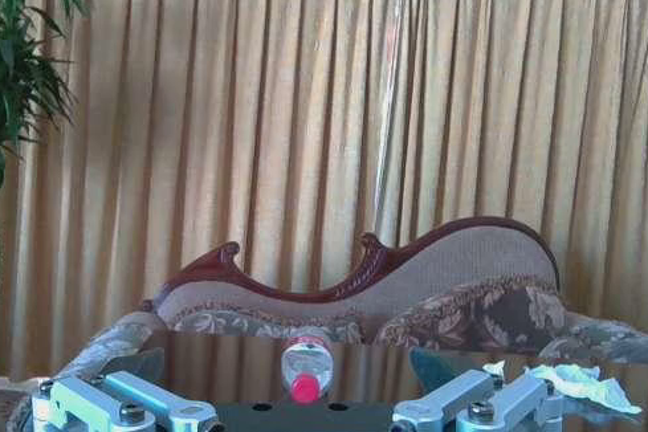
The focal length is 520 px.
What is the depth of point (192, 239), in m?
2.645
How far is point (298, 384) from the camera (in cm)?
60.3
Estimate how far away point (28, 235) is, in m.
2.569
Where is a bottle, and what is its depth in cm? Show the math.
Position in the image: (304, 363)
Edge pixels: (281, 369), (333, 369)
Apparent span = 333 − 281 = 52 px
True span ≈ 6.4 cm
Distance = focal length × true span ÷ apparent span = 520 × 6.4 ÷ 52 = 64.0 cm
